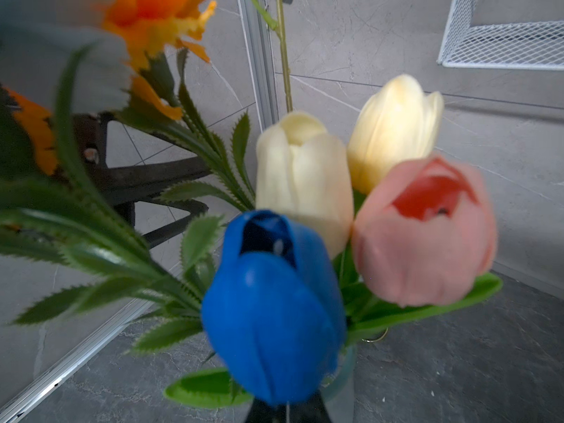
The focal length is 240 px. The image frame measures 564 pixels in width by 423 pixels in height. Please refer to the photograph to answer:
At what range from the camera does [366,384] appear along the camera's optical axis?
286 millimetres

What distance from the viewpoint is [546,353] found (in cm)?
28.1

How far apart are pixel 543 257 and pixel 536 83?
0.771ft

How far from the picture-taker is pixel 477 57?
207 millimetres

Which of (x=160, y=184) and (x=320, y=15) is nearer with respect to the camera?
(x=160, y=184)

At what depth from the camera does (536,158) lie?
0.284 metres

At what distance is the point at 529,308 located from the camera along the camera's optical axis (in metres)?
0.318

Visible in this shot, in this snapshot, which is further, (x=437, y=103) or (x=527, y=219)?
(x=527, y=219)

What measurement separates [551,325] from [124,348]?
0.600 metres

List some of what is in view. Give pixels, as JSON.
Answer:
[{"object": "blue tulip", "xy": [273, 308]}]

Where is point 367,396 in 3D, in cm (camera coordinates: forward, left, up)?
(27.8, -10.3, -20.7)

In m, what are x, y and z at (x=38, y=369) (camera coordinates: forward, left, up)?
(0.393, 0.387, -0.235)

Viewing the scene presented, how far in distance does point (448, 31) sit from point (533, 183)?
0.793ft

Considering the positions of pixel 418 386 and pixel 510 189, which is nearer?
pixel 418 386

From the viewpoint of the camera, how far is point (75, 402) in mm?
322

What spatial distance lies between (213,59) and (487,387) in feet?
1.942

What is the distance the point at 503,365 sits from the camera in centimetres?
27.9

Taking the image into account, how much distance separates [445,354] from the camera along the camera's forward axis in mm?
296
